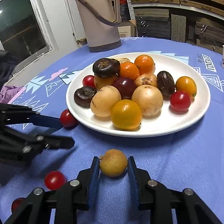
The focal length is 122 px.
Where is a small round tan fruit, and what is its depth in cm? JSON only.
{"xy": [113, 162], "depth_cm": 11.4}
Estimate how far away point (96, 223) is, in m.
0.102
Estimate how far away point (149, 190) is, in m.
0.073
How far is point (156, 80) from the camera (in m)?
0.172
